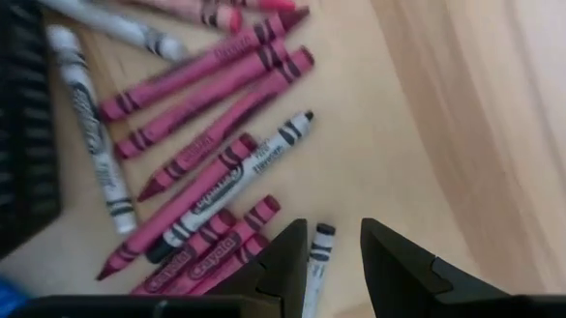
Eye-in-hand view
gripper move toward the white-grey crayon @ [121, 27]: left 8.3 centimetres, then up 6.8 centimetres, then forward 3.6 centimetres
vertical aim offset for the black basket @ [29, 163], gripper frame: up 2.1 centimetres
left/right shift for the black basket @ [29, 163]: left 11.1 centimetres
